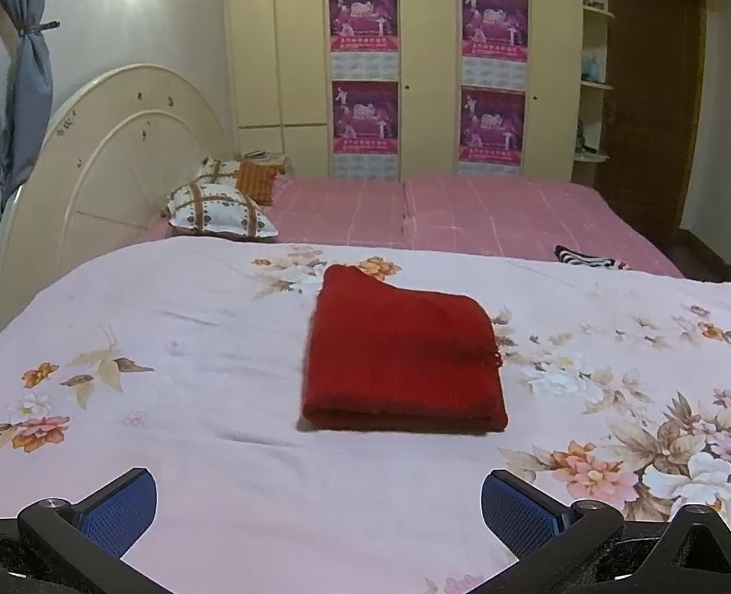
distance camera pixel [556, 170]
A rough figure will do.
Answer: 284 cm
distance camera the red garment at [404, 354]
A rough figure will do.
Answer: 58 cm
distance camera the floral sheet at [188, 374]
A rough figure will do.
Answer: 55 cm
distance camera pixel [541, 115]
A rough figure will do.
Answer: 268 cm
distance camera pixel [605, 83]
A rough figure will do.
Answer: 285 cm
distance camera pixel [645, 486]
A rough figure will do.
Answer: 42 cm
